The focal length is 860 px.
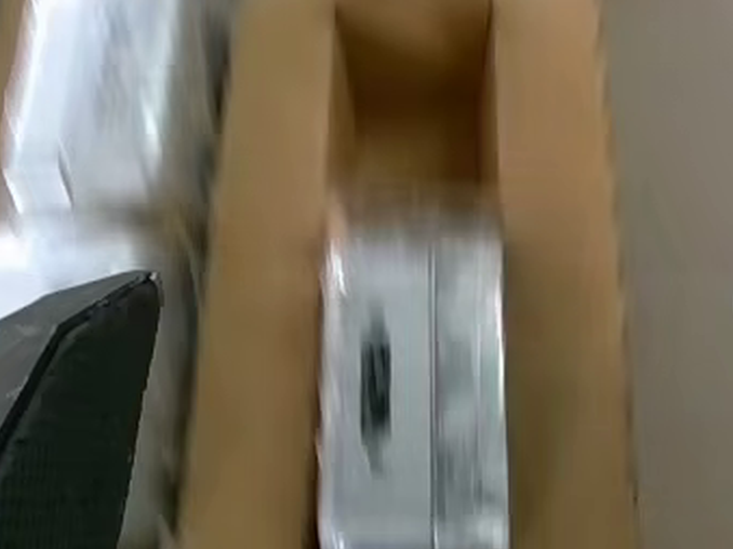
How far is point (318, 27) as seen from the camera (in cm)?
13.8

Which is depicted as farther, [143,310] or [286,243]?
[286,243]

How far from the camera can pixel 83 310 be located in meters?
0.084

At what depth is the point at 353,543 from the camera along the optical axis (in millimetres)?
98

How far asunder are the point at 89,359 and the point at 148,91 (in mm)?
54

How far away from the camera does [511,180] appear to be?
12.3 cm

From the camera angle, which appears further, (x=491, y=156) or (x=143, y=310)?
(x=491, y=156)

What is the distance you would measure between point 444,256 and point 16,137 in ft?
0.210

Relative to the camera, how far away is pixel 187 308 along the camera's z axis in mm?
118

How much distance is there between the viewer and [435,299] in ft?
0.348

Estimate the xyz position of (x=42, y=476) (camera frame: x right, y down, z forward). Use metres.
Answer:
(-0.026, 0.016, 0.069)

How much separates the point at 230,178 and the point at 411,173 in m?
0.040

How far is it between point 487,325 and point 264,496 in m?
0.037

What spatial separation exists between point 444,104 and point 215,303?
6.3 cm

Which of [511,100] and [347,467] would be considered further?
[511,100]

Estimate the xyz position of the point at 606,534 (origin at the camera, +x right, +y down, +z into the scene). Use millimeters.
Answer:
(30, 32, 105)

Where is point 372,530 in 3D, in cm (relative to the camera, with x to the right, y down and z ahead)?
(0.1, 2.9, 9.8)

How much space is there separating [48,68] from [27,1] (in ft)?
0.089

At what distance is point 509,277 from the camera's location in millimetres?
119

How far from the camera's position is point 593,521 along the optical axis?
0.106 metres

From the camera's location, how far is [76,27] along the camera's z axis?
12.5 centimetres
